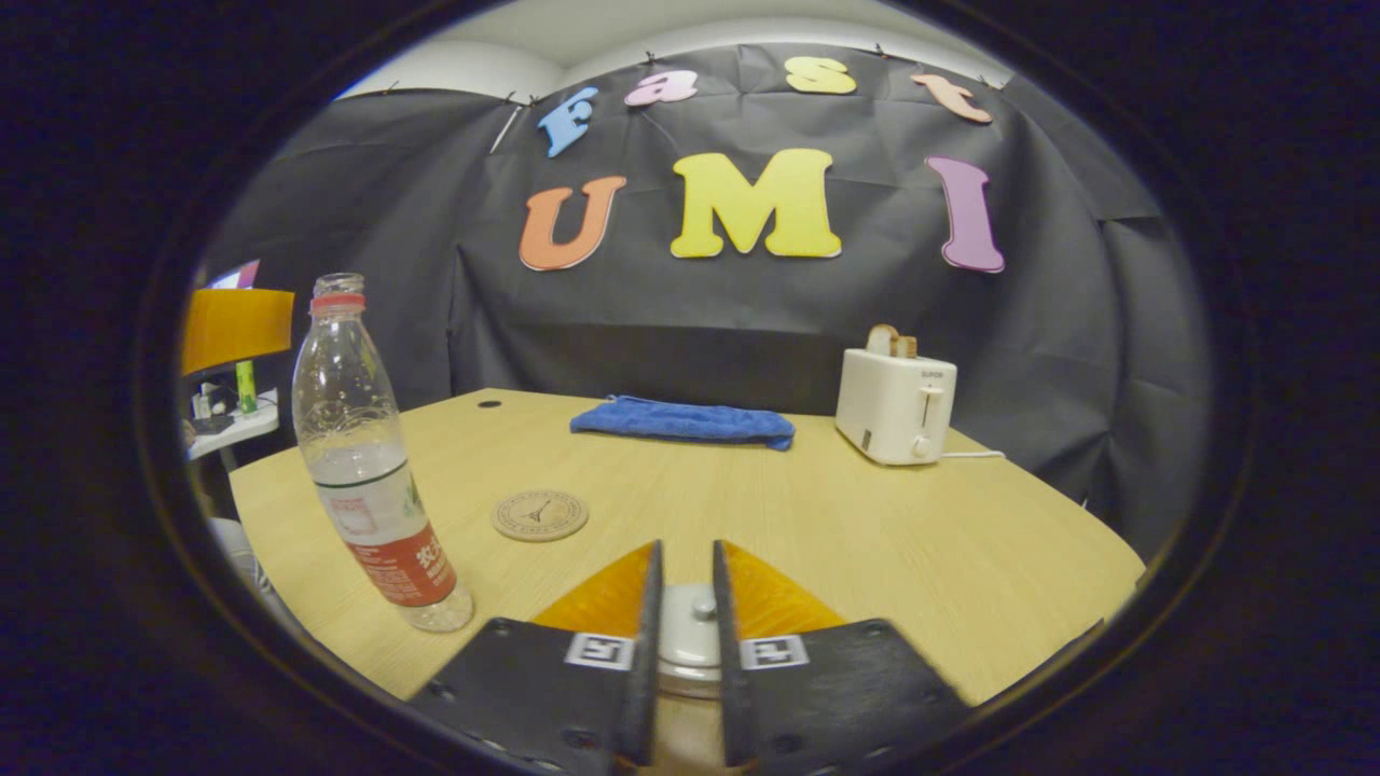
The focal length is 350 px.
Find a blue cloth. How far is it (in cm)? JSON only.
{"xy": [634, 416], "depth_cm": 57.4}
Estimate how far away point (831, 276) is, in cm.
59.4
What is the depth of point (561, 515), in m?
0.283
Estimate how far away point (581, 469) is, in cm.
40.0
